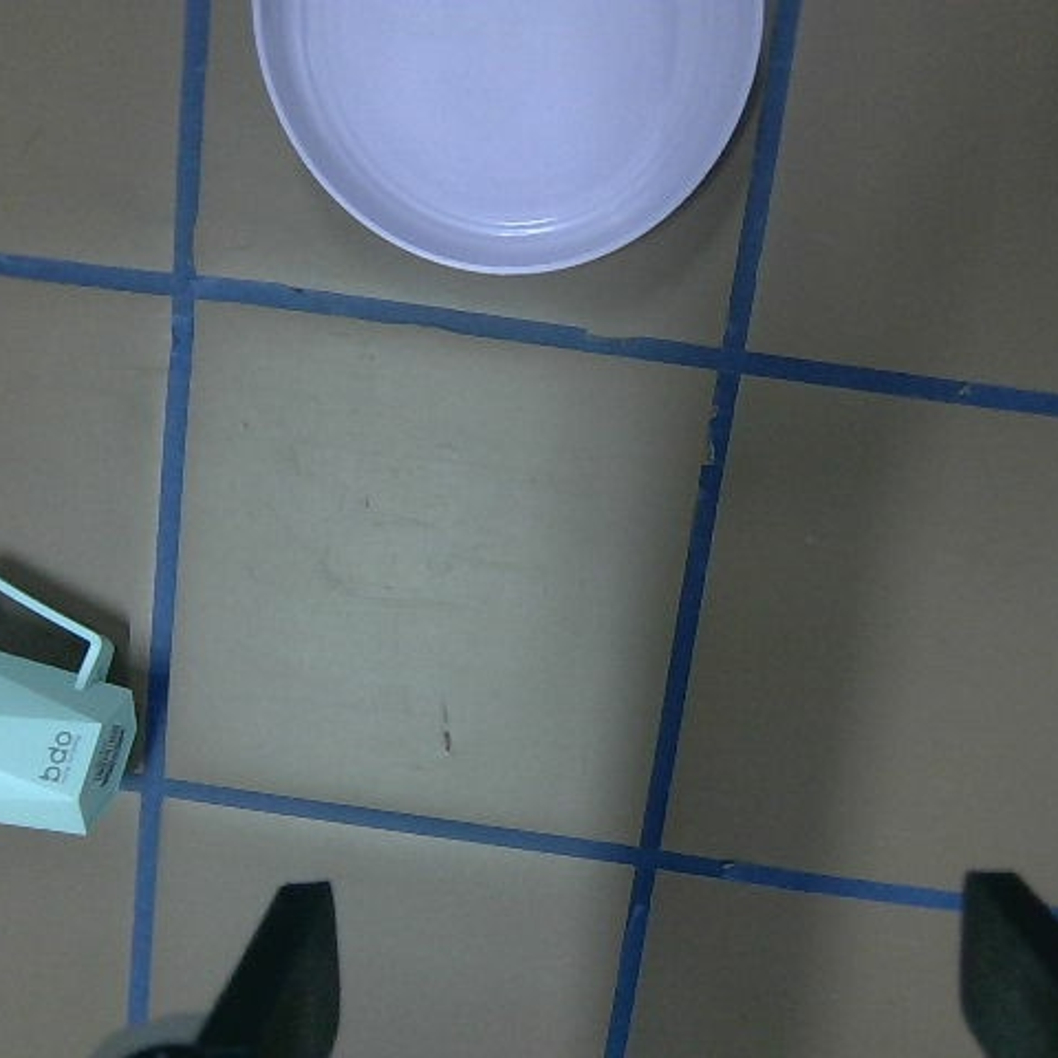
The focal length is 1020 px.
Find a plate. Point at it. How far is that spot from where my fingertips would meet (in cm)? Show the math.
Where the fingertips would meet: pixel (642, 899), depth ≈ 16.0 cm
Plate: pixel (497, 133), depth ≈ 42.5 cm
Ahead = object depth - fingertip depth = 42.5 - 16.0 = 26.5 cm
Right of the fingertips ≈ -4.0 cm
Down from the fingertips ≈ -22.4 cm
Straight-line distance = √(ahead² + right² + down²) = √(26.5² + (-4.0)² + (-22.4)²) = 34.9 cm
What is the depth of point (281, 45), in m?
0.409
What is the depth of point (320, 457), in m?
0.460
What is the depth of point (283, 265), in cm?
44.4
